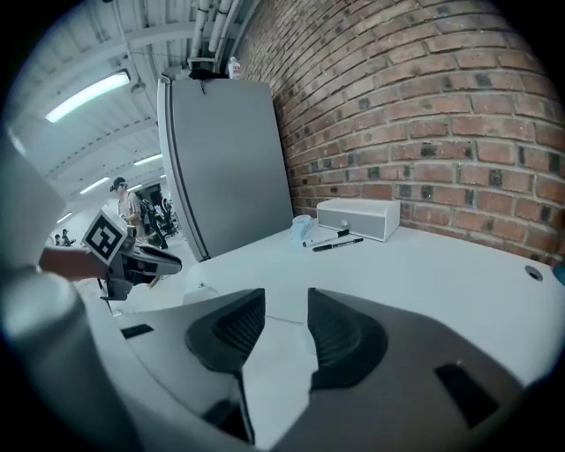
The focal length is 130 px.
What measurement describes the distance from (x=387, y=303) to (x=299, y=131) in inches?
28.65

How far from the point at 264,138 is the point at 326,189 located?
0.391 meters

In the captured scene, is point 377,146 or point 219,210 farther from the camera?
point 219,210

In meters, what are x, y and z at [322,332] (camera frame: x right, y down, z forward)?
(0.029, 0.083, 0.084)

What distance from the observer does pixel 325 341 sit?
0.080 metres

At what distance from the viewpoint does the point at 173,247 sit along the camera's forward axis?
2.774 m

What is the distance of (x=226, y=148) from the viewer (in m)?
0.506

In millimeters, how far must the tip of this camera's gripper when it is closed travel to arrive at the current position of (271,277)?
179

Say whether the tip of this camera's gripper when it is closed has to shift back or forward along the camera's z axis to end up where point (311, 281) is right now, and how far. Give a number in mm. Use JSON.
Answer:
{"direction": "forward", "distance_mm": 134}

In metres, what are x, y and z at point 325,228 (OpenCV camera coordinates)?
(0.141, 0.013, 0.458)

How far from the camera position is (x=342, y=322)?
0.215ft

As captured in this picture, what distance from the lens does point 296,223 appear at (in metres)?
0.466

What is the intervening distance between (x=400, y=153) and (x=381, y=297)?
1.271ft

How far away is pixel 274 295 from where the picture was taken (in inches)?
8.84

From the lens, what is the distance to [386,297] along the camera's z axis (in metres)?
0.162

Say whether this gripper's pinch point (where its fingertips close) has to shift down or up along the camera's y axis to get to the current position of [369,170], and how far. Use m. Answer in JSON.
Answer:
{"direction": "up", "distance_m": 0.235}

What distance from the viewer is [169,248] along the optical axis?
2.760 metres

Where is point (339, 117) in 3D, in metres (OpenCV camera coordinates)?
(0.200, -0.395, 0.396)

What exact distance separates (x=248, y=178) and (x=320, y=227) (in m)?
0.386

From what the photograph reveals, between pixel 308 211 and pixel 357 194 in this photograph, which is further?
pixel 308 211

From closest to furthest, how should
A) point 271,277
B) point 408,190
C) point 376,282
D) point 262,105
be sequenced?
1. point 376,282
2. point 271,277
3. point 408,190
4. point 262,105

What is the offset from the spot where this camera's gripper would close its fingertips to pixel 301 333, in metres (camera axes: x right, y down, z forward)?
(0.029, 0.093, 0.043)

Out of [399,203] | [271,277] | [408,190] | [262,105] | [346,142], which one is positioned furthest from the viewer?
[262,105]

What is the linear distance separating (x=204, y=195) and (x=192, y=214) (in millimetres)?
92

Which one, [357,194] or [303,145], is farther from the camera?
[303,145]

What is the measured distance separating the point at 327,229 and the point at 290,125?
1.924 feet

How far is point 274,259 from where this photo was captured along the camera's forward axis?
0.338m
